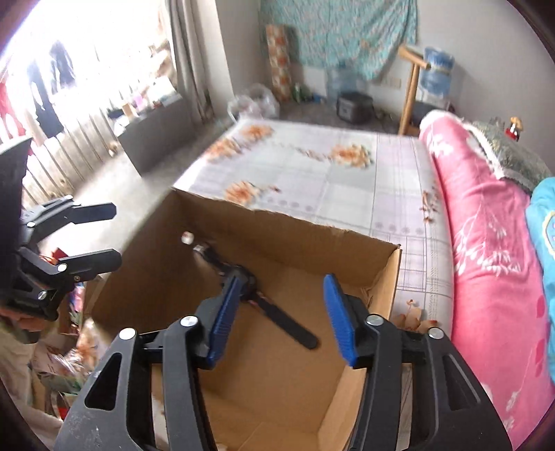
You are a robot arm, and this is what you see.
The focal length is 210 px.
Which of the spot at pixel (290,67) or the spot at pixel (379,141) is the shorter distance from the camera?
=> spot at pixel (379,141)
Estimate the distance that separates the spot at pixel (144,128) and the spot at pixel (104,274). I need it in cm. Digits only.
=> 139.6
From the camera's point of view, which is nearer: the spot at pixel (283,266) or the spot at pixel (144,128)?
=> spot at pixel (283,266)
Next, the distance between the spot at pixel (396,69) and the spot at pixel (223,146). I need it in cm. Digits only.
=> 170.4
